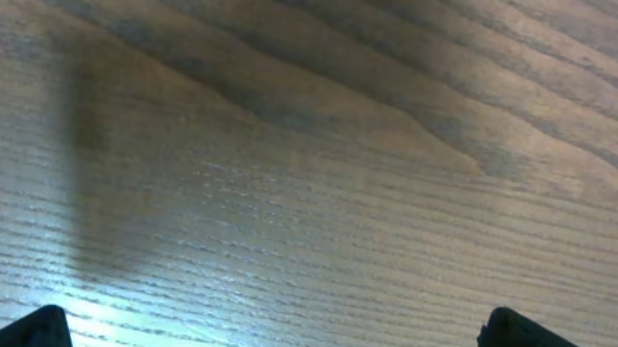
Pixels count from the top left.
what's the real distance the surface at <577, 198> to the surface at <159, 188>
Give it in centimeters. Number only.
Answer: 15.6
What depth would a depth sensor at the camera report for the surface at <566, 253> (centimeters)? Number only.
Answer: 18.4
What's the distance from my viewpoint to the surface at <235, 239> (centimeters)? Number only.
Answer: 15.0
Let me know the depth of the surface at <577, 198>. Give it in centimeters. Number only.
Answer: 18.3
